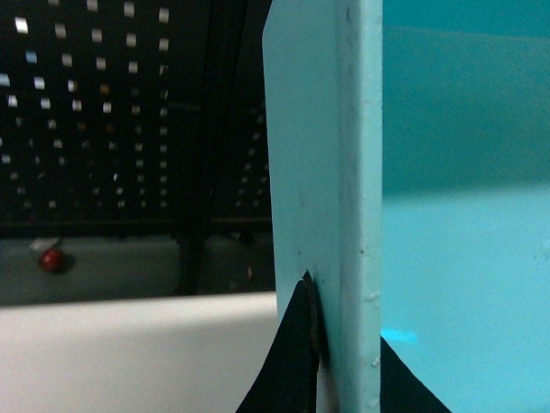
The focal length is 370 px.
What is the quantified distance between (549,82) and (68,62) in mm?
492

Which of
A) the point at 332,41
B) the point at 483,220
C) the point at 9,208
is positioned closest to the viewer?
the point at 332,41

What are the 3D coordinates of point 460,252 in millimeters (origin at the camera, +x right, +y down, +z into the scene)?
(90, 23, 175)

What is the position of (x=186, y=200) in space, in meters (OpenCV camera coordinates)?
(-0.171, -0.012, 0.719)

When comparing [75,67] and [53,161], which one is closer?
[75,67]

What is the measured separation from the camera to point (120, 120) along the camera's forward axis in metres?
0.539

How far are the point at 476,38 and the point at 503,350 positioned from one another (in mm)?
158

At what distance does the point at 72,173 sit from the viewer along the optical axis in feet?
1.997

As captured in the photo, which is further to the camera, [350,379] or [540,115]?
[540,115]

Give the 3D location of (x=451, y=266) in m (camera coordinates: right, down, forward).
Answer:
(0.085, 0.029, 0.174)

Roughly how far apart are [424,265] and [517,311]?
0.061 metres

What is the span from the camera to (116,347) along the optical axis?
40.2 cm

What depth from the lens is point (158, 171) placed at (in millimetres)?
641

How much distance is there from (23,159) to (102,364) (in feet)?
1.168

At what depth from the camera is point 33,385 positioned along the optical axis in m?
0.364

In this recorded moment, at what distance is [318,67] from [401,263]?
0.392ft

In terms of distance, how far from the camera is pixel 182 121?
56.2 cm

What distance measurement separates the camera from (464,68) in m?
0.179

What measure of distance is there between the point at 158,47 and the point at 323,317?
0.468m

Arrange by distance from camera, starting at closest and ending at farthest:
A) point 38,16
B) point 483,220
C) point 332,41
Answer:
point 332,41 → point 483,220 → point 38,16

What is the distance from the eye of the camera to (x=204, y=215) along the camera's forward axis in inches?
30.25

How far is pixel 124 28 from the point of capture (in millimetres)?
438

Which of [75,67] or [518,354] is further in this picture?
[75,67]
